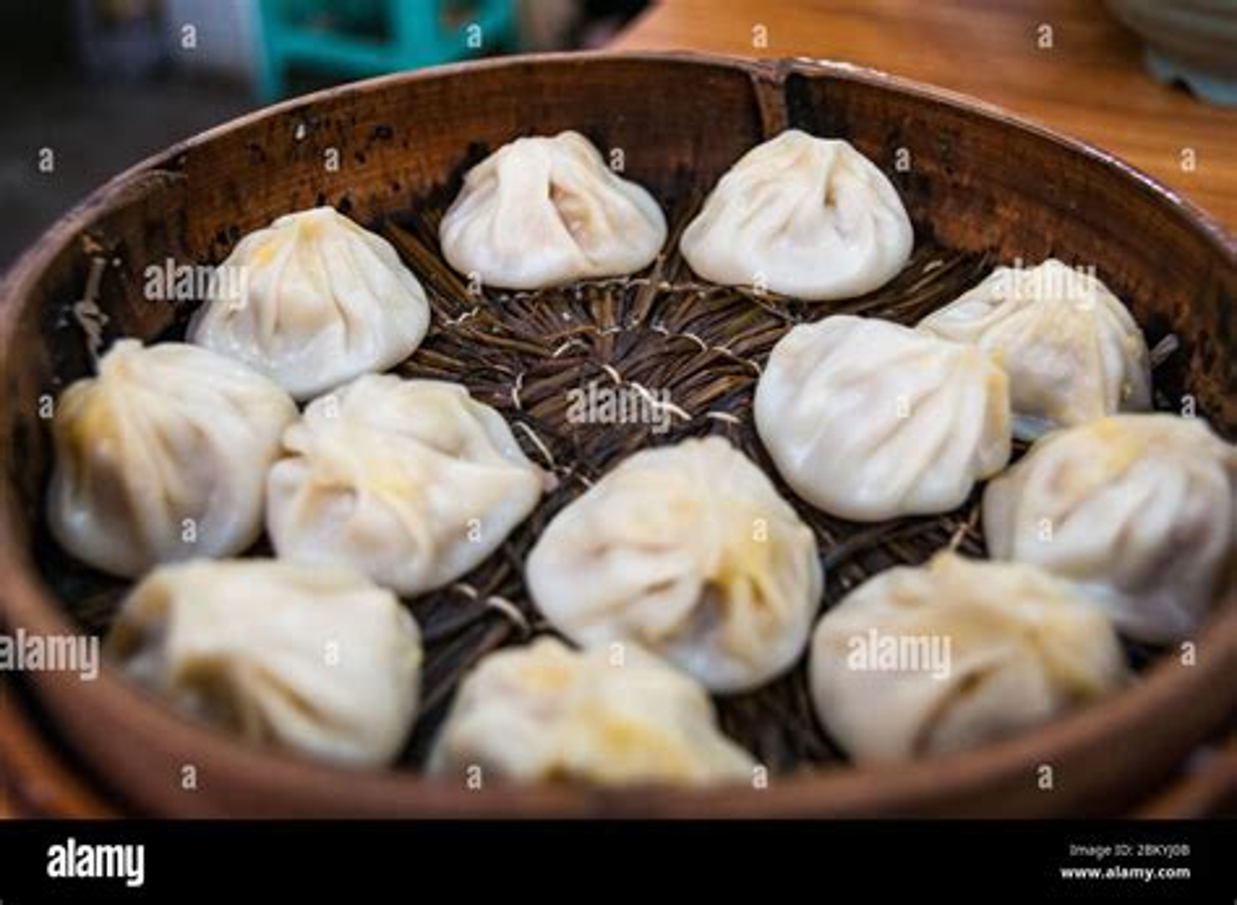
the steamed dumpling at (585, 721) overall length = 5cm.
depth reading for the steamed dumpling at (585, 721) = 33cm.
